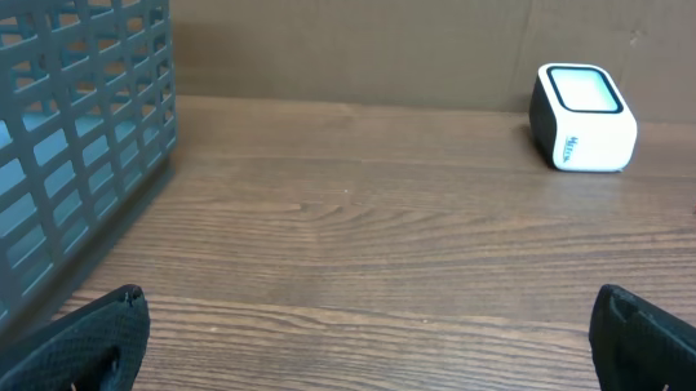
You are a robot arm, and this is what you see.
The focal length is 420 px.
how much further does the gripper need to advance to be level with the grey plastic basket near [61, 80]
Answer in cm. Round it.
Looks like 18 centimetres.
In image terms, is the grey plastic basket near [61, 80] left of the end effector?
yes
